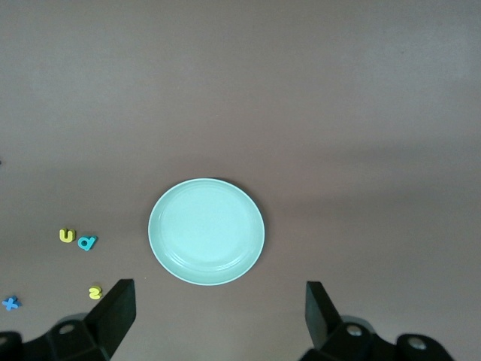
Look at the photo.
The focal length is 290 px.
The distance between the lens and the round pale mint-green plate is 51.4 centimeters.
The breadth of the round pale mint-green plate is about 19.8 centimeters.
